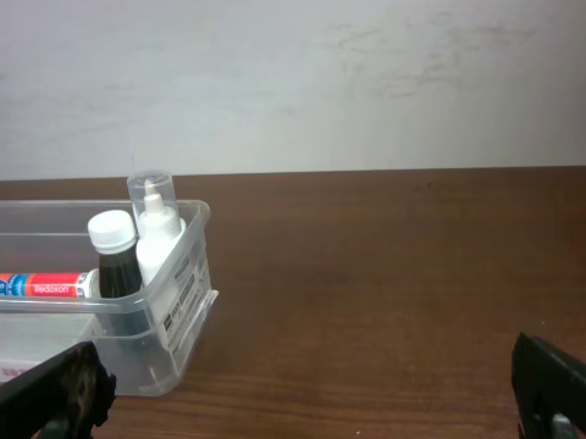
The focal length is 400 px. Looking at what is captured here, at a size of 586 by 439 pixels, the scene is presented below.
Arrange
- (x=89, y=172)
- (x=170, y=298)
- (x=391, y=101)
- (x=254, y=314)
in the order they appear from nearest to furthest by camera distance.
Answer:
1. (x=170, y=298)
2. (x=254, y=314)
3. (x=391, y=101)
4. (x=89, y=172)

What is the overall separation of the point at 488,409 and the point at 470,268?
15.4 centimetres

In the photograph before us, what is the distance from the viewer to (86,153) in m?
0.650

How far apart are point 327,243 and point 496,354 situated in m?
0.200

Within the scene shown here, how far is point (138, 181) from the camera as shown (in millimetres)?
274

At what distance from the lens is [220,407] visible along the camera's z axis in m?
0.273

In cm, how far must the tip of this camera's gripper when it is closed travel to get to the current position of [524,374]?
5.1

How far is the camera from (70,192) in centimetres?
62.3

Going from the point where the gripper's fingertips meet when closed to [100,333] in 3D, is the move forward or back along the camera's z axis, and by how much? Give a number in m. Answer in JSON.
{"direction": "forward", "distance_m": 0.152}

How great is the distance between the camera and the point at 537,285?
35.6 centimetres

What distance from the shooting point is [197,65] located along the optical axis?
0.561 metres

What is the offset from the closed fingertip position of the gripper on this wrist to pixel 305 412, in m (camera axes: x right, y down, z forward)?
(0.009, 0.095, 0.170)

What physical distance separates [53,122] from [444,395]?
669 millimetres

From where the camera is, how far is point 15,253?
1.280ft

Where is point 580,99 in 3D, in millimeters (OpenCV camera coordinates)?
(386, -162, 529)

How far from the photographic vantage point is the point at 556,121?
1.791ft

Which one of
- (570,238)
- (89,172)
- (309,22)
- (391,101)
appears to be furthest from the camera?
(89,172)

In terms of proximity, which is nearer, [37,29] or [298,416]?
[298,416]

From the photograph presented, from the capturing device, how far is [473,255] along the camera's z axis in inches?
15.83

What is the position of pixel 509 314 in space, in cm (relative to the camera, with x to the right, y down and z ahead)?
(18.0, 7.8, 32.8)

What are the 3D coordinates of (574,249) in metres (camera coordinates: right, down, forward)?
(0.285, 0.030, 0.399)

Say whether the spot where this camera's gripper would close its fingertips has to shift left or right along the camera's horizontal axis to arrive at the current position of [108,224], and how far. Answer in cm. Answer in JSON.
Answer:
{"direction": "left", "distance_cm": 12.7}

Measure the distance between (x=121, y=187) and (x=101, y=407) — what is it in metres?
0.587

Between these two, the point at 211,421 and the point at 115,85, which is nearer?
the point at 211,421

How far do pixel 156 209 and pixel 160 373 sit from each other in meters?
0.112

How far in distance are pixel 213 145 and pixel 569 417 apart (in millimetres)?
597

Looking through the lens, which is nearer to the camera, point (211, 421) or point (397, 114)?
point (211, 421)
